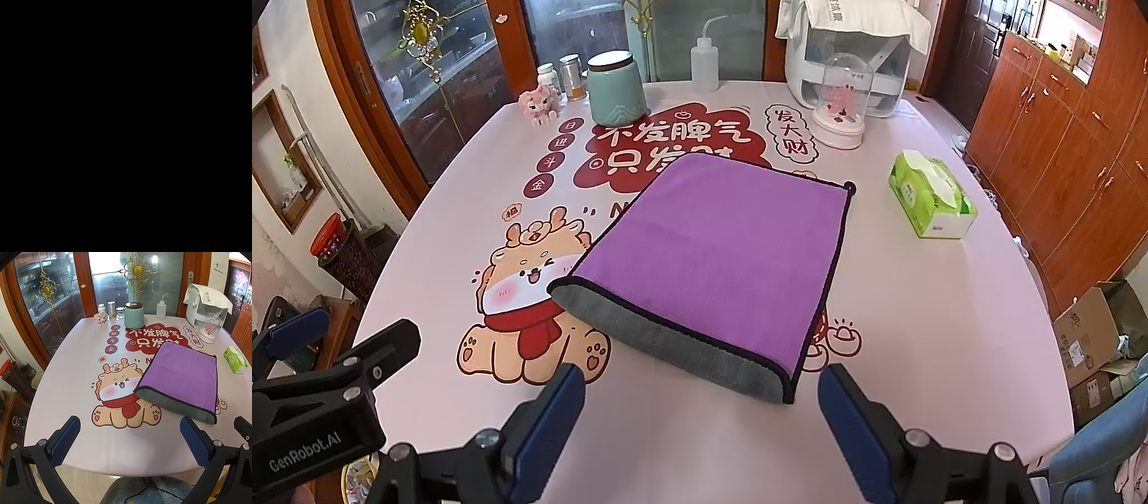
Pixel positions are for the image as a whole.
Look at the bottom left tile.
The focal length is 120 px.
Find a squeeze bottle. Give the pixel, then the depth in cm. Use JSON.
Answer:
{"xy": [161, 309], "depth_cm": 65.3}

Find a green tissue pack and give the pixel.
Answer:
(235, 359)

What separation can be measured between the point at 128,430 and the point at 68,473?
3.181ft

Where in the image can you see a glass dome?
(210, 329)

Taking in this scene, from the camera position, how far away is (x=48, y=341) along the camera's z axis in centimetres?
105.3

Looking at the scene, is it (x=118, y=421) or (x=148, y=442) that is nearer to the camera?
(x=148, y=442)

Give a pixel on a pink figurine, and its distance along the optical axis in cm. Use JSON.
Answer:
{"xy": [101, 319], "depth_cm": 64.3}

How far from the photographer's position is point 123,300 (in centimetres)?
72.4

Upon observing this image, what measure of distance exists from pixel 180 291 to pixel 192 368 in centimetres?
61.3

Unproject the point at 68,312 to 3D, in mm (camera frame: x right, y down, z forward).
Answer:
(-493, -563, 831)

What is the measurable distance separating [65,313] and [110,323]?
1.660 ft

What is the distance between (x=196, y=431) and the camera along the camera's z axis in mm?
78

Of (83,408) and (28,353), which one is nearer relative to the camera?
(83,408)

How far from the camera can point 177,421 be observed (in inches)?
12.55

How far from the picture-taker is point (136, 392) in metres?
0.36

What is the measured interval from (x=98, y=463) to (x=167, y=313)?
0.98m

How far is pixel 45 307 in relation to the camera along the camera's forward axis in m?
0.74

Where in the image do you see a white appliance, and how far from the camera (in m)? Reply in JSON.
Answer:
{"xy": [205, 308], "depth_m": 0.518}

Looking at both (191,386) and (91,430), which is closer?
(91,430)

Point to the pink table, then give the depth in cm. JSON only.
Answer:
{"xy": [75, 368], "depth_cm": 47.3}

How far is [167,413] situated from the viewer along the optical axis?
0.34 m

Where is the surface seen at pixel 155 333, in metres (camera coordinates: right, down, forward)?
(0.155, -0.242, 0.598)

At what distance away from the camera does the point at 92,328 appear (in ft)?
2.21
